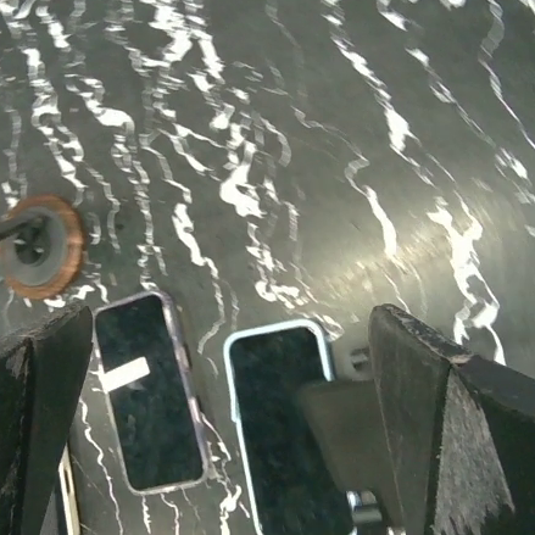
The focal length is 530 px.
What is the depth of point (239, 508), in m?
0.391
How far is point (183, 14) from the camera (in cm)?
44.2
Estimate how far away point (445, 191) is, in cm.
35.9
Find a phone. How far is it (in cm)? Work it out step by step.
Position in the image: (141, 354)
Edge pixels: (126, 299), (174, 488)
Span in the image = sqrt((174 - 126)**2 + (488 - 299)**2) = 195 px
Actual span ~ 15.0 cm
Depth = focal length * actual span / span in the image = 530 * 15.0 / 195 = 40.8 cm
